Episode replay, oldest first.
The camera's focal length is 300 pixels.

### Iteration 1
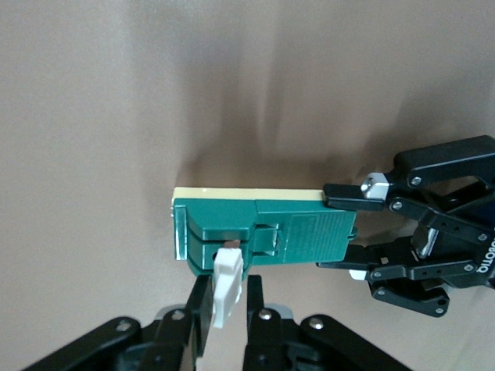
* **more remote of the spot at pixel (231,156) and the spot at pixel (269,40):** spot at pixel (231,156)

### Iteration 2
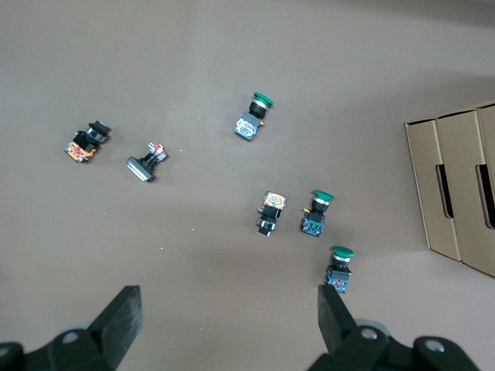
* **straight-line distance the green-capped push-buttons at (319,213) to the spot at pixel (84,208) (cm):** 42.2

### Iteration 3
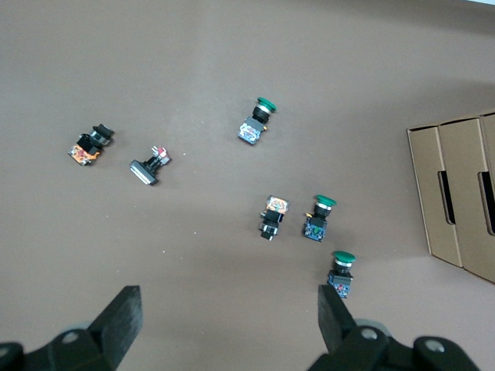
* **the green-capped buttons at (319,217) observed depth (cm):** 53.6
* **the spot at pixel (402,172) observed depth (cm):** 54.8
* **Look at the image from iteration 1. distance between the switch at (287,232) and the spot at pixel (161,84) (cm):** 11.5
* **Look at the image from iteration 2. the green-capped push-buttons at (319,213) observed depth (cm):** 53.4
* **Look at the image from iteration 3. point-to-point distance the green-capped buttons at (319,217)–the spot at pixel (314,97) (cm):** 21.3
